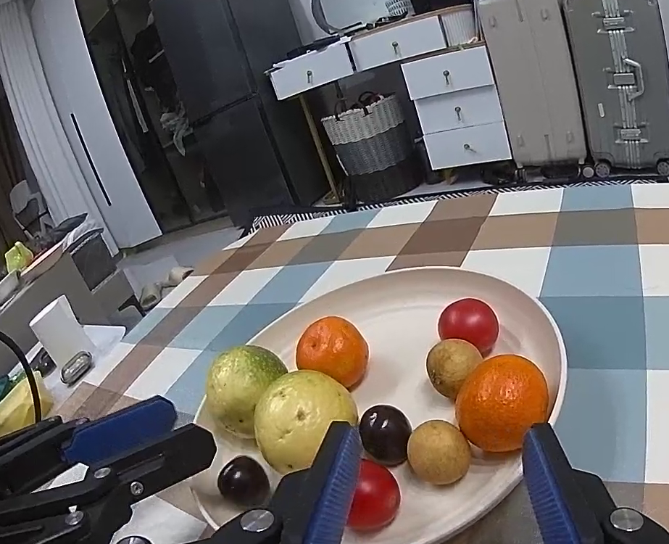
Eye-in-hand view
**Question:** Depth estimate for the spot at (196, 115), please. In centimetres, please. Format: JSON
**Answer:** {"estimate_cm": 244.1}

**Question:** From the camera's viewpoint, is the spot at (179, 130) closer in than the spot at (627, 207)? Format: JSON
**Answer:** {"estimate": false}

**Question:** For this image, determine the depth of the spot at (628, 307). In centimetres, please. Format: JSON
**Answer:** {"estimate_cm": 22.5}

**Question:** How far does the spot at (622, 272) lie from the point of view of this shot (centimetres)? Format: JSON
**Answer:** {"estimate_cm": 25.6}

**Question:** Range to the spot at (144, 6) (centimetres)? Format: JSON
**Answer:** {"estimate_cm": 238.9}

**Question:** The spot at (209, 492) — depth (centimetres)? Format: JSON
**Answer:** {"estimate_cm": 19.9}

